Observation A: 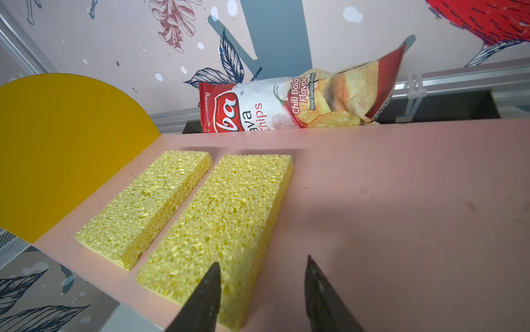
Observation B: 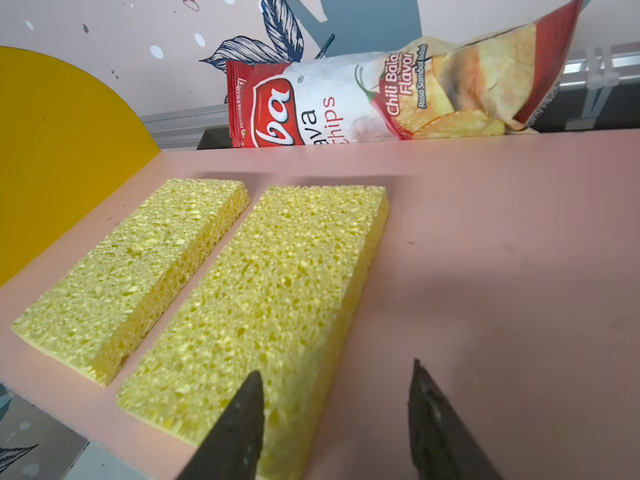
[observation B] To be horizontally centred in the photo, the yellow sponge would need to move right.
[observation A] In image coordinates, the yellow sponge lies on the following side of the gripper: left.
